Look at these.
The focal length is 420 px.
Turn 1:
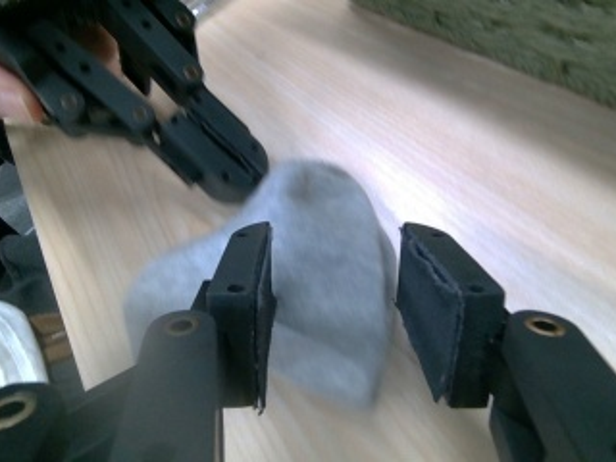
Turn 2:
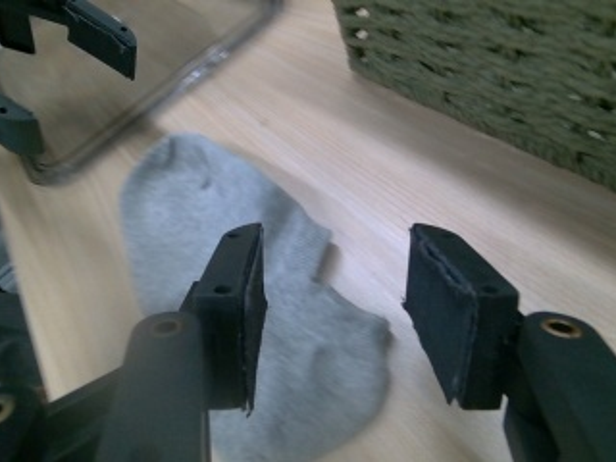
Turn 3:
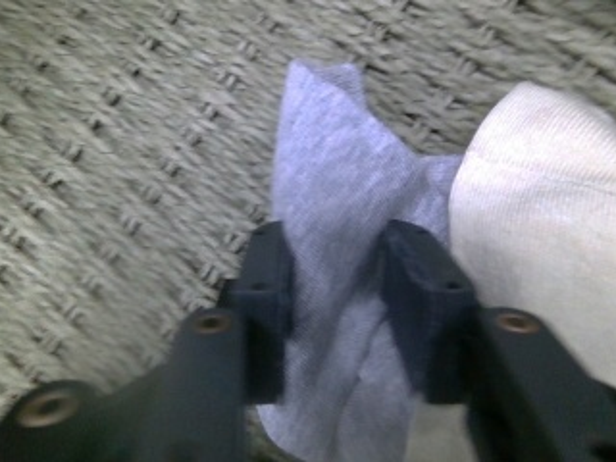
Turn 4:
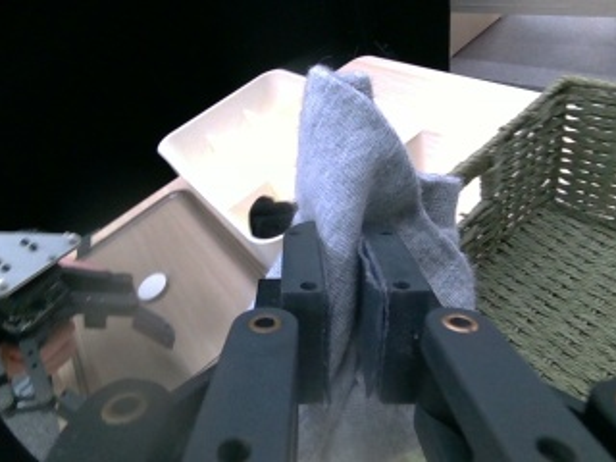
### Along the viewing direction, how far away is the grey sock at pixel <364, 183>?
0.099 m

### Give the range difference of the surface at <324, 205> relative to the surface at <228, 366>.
0.044 m

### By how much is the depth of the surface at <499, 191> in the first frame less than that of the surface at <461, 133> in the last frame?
0.334 m

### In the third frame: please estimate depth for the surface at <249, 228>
0.117 m

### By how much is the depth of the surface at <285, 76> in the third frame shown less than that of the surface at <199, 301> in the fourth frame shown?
0.303 m

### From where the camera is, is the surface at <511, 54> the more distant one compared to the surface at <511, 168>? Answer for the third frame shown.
yes

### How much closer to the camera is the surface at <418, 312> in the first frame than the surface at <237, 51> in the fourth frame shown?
1.291 m

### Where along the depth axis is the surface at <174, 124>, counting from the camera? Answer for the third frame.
0.120 m

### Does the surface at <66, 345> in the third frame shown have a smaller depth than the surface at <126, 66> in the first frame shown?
yes

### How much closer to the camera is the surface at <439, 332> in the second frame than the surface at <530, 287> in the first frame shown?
0.035 m

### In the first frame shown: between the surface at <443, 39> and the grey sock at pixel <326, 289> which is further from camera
the surface at <443, 39>

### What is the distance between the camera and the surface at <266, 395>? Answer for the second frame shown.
0.139 m

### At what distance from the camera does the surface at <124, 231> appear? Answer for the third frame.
0.121 m

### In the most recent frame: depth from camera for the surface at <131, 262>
0.503 m

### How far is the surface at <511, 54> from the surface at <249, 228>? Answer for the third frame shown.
0.085 m

